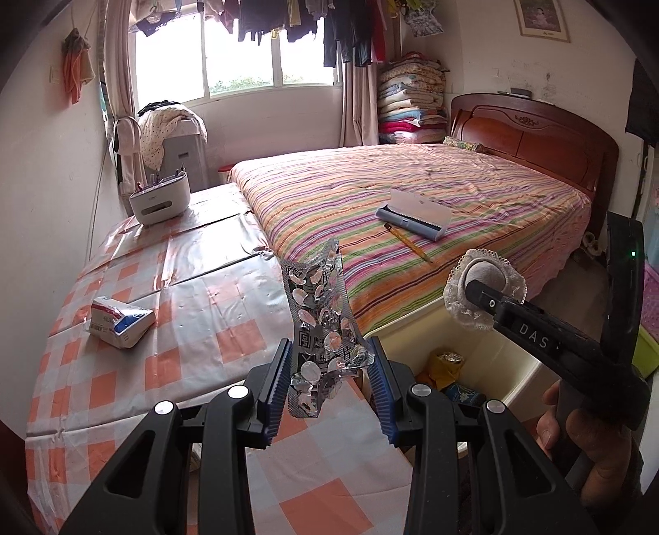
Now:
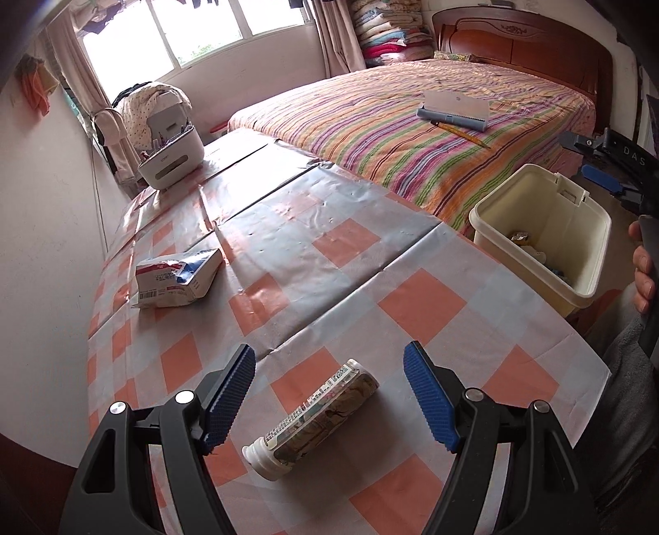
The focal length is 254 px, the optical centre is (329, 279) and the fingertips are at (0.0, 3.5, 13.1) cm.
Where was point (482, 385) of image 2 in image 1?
[287, 498]
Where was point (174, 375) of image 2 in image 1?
[96, 397]
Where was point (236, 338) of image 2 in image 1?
[140, 390]
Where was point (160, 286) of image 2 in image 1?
[105, 325]
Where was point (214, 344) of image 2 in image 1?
[127, 388]
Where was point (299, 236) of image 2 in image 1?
[211, 323]
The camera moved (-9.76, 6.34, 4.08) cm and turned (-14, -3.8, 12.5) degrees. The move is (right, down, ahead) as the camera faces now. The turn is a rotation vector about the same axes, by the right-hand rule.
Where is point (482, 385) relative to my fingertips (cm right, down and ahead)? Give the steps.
Same point in image 1: (287, 498)
Lens distortion: too large to triangulate
Depth ≈ 14.9 cm
Right of the camera ≈ 11.1 cm
Down from the camera ≈ 7.7 cm
Offset = (right, down, depth) − fingertips = (11.1, 7.7, 14.9) − (0.0, 3.5, 13.1) = (11.1, 4.2, 1.8) cm
Is that point where the fingertips would close? no
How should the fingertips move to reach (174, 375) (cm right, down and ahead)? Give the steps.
Same point in image 1: (96, 397)
Lens distortion: too large to triangulate
Depth ≈ 22.0 cm
Right of the camera ≈ -16.6 cm
Down from the camera ≈ 10.3 cm
Offset = (right, down, depth) − fingertips = (-16.6, 10.3, 22.0) − (0.0, 3.5, 13.1) = (-16.6, 6.8, 8.9) cm
Is that point where the fingertips would close? no
